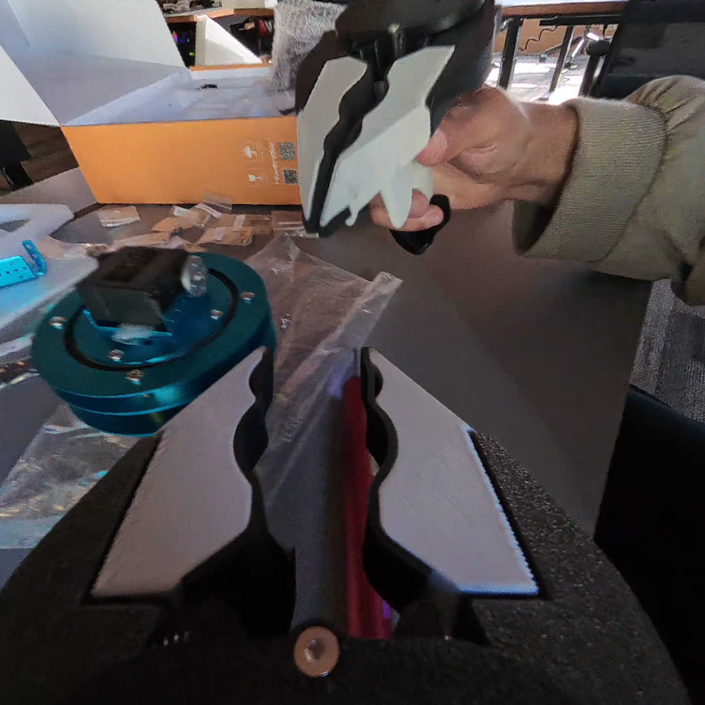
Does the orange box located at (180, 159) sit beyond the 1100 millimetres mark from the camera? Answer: no
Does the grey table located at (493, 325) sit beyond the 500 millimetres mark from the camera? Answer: no
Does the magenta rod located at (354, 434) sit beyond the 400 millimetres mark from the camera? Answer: no
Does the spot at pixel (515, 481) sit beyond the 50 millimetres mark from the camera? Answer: yes
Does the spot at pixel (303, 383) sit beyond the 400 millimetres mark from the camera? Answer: no
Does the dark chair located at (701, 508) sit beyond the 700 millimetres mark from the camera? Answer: no
